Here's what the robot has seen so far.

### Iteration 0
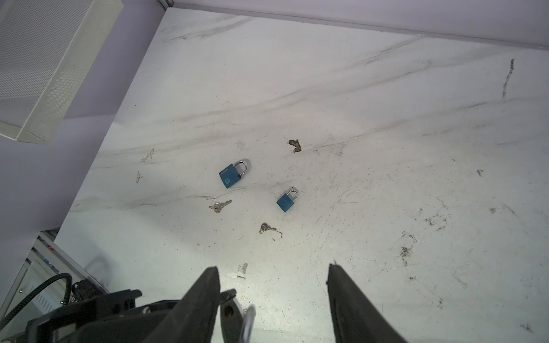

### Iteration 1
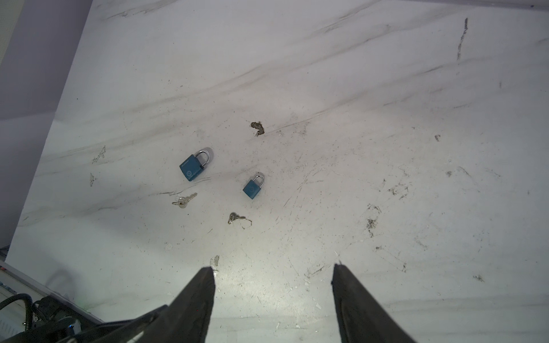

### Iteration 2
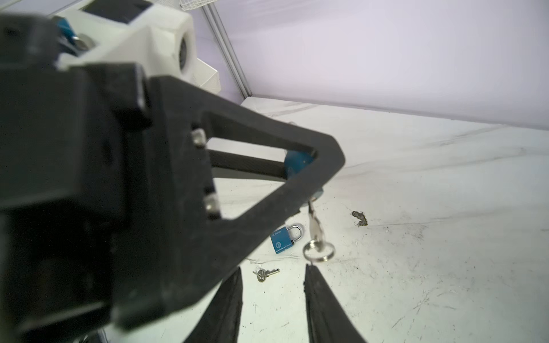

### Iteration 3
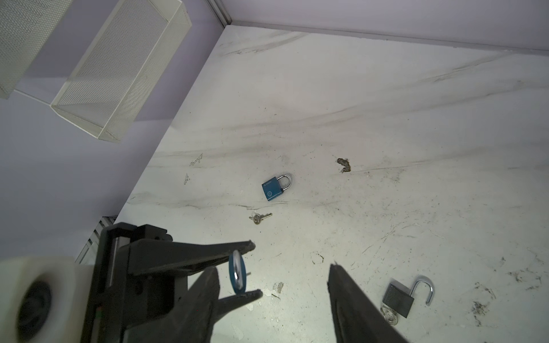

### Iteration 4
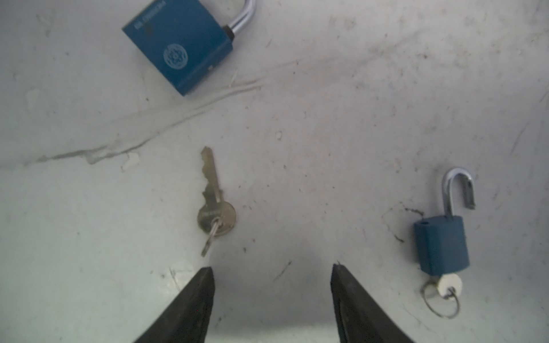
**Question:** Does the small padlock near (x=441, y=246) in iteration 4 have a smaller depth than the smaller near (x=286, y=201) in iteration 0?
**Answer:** Yes

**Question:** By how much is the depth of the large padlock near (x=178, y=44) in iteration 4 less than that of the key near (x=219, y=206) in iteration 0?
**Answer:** 321mm

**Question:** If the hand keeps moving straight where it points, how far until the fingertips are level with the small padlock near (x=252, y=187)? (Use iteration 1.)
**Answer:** 235mm

